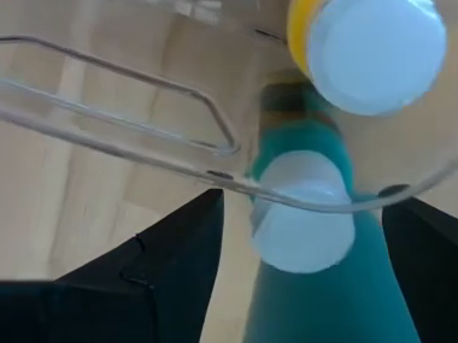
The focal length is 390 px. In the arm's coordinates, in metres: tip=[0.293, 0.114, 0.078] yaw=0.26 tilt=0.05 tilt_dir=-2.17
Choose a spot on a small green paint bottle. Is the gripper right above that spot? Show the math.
Small green paint bottle: pixel (292, 218)
Going straight down, the gripper lands at: (302, 206)
Gap right in the image ≈ -0.003 m
Gap up in the image ≈ 0.004 m
Image right, in the arm's axes = (cos(yaw), sin(yaw)) = (cos(0.26), sin(0.26)) = (0.966, 0.257)
Image up, in the arm's axes = (-sin(yaw), cos(yaw)) = (-0.257, 0.966)
Move = gap right × image right + gap up × image up = -0.003 × (0.966, 0.257) + 0.004 × (-0.257, 0.966) = (-0.004, 0.003) m
Goal = tip + move = (0.293, 0.114) + (-0.004, 0.003) = (0.289, 0.117) m
Length of the move = √((-0.004)² + 0.003²) = 0.005 m
Lined up (within 0.02 m)? 0.005 < 0.02, so yes
